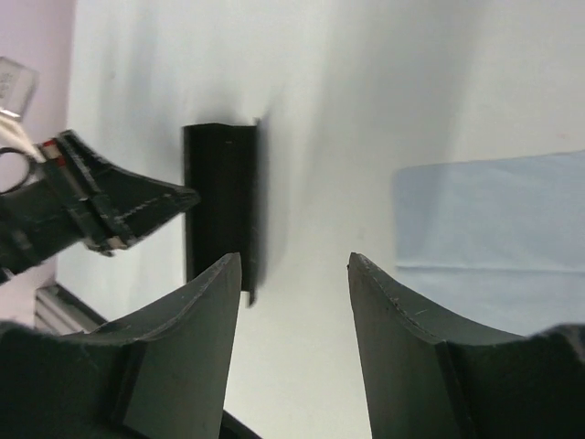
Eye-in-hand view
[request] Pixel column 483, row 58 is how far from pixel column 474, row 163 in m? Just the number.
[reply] 0.068
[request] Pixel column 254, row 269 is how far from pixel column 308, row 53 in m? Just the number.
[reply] 0.201
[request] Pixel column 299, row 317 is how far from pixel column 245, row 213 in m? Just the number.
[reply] 0.108
